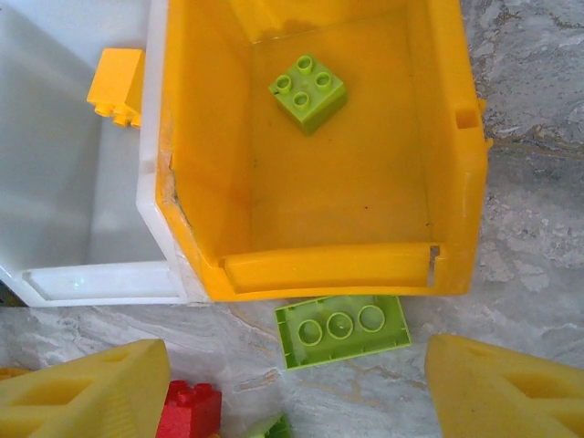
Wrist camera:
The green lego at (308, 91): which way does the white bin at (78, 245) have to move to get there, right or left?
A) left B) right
B
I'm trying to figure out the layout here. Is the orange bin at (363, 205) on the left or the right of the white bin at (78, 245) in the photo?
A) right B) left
A
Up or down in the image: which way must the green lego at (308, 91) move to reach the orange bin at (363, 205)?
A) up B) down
B
